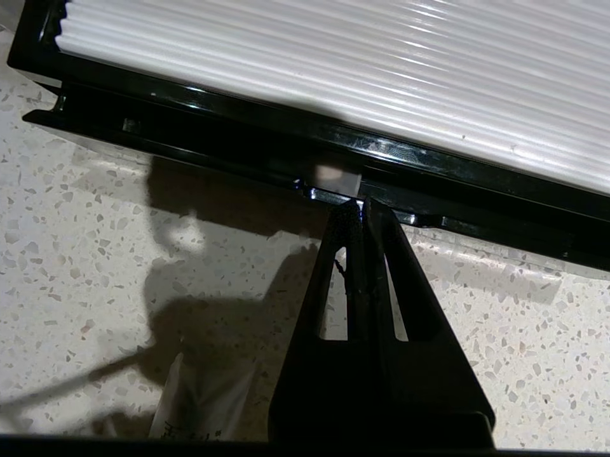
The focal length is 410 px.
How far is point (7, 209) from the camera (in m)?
0.16
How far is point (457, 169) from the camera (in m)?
0.12
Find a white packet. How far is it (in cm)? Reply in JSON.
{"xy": [203, 397], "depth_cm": 15.9}
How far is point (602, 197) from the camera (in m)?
0.12
